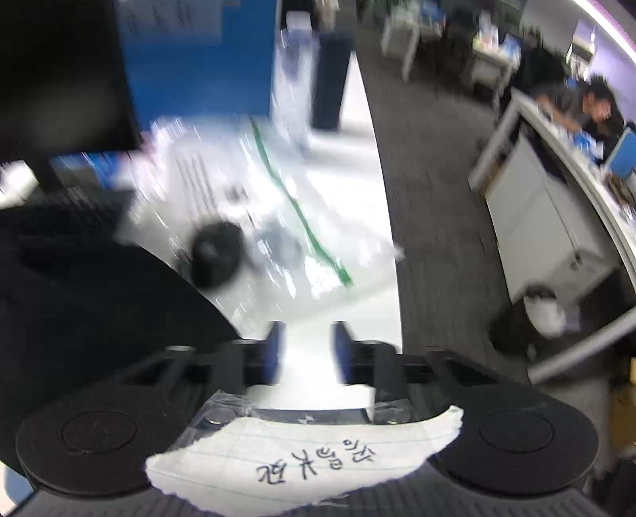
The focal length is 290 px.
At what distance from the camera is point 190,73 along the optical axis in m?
0.38

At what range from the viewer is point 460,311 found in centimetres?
124.1

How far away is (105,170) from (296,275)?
391 mm

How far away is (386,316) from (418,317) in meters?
0.99

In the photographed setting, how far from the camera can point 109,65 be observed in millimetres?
198

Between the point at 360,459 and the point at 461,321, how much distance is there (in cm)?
138.3

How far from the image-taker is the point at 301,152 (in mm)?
466

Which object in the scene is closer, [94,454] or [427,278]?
[94,454]

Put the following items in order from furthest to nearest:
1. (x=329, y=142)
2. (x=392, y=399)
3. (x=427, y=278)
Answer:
(x=427, y=278)
(x=329, y=142)
(x=392, y=399)

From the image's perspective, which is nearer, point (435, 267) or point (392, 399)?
point (392, 399)

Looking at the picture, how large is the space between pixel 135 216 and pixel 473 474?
17.32 inches

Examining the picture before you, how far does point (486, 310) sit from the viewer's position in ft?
4.11

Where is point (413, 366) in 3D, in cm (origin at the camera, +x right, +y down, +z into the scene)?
(3.0, 2.9, 7.9)

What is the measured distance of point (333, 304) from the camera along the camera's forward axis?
0.33 m

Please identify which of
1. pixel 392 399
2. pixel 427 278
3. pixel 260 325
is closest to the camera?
pixel 392 399

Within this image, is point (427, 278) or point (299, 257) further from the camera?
point (427, 278)

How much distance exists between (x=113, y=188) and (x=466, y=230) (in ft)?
5.45

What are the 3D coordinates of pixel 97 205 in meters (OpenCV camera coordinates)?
(-0.329, -0.093, 0.363)

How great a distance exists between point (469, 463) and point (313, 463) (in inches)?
1.13

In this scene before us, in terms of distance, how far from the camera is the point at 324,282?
33.9 centimetres

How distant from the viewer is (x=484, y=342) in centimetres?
116.4

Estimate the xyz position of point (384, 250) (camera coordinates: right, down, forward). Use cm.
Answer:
(9.6, -1.9, 37.1)

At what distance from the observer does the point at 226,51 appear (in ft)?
1.18
